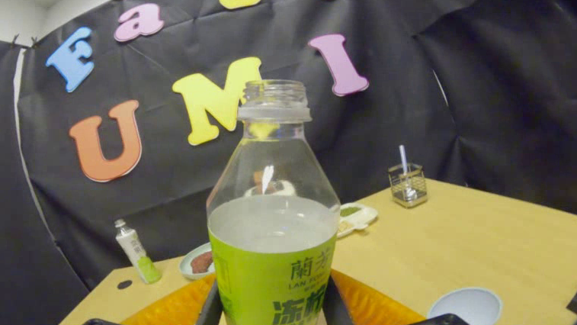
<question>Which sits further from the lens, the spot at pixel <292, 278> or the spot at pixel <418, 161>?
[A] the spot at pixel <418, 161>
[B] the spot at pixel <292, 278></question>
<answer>A</answer>
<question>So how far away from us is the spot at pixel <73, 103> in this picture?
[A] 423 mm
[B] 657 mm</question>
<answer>B</answer>
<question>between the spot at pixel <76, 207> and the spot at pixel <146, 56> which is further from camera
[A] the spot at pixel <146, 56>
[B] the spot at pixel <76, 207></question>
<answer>A</answer>
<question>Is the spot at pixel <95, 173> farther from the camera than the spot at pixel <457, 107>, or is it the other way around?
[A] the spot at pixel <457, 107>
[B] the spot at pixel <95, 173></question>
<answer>A</answer>
